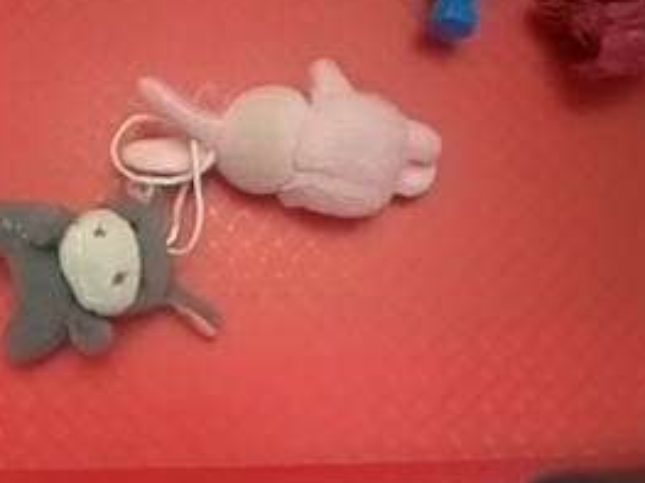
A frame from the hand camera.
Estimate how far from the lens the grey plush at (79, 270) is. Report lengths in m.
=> It's about 0.260 m away.
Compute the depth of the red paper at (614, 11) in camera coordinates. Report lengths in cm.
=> The depth is 29.1 cm.
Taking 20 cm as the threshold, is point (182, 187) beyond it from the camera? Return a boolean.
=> true
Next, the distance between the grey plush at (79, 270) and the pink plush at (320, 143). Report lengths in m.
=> About 0.089 m.
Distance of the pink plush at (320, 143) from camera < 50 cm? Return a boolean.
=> true
